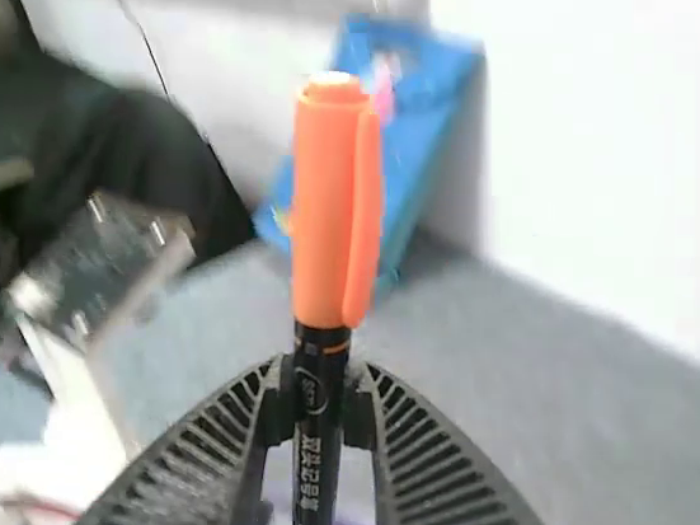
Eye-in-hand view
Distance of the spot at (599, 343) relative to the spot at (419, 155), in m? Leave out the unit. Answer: 0.242
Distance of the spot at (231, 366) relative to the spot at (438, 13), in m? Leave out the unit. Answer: 0.387
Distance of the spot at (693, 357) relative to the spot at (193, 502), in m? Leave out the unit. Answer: 0.509
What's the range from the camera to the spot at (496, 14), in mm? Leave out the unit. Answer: 500
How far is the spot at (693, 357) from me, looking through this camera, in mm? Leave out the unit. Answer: 483
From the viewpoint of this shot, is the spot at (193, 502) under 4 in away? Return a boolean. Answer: true
